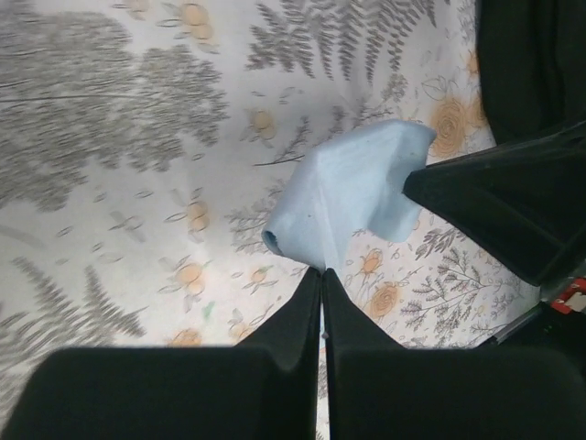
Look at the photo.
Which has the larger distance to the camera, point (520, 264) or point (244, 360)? Point (520, 264)
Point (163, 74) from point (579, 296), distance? 211 mm
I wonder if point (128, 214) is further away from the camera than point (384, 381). Yes
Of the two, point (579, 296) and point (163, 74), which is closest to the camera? Point (579, 296)
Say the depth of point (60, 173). 185 mm
